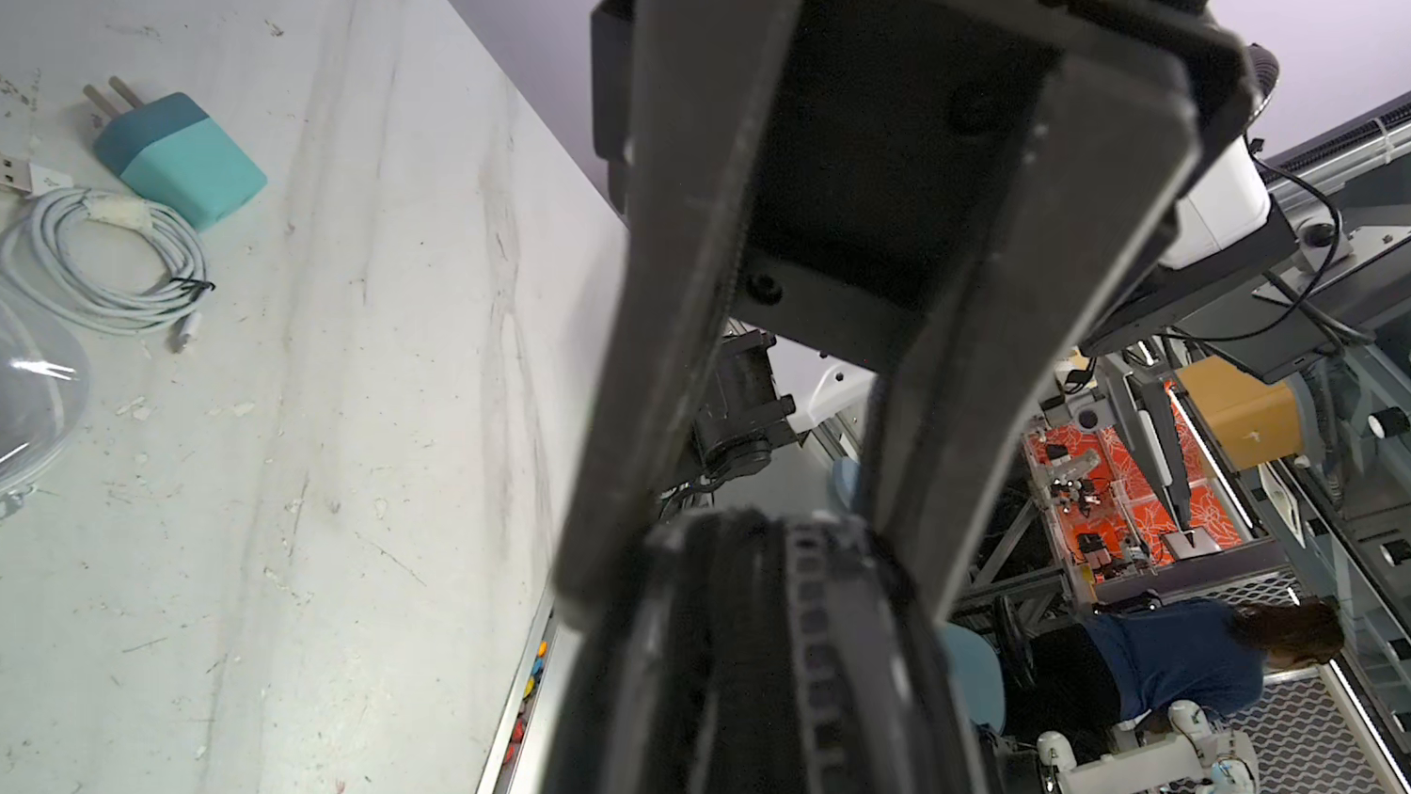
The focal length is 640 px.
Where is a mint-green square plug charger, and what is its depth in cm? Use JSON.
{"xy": [167, 149], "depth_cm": 27.8}
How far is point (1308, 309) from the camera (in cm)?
50.6
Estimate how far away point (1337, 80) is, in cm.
59.4
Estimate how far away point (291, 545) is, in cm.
28.7
